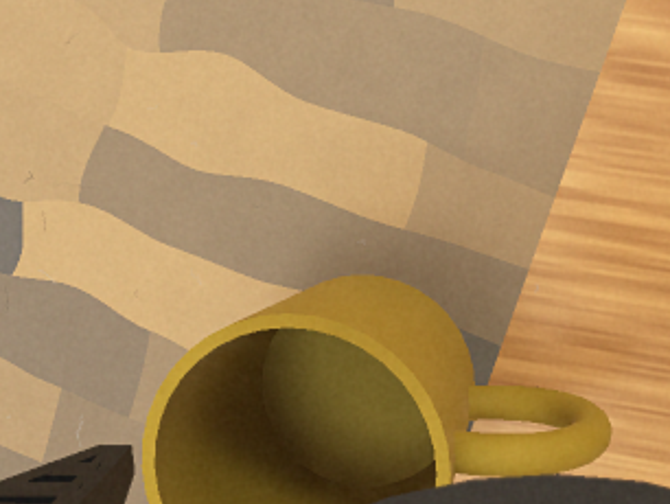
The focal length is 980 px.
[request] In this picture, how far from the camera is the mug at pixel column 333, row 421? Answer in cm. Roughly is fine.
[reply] 30 cm
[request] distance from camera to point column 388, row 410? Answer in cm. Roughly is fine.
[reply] 30 cm
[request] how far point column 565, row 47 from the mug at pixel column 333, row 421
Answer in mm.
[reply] 129 mm
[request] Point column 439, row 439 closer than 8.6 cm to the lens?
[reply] no
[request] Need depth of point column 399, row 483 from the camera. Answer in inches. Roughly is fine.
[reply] 12 in
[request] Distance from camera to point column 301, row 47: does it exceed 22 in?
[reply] no
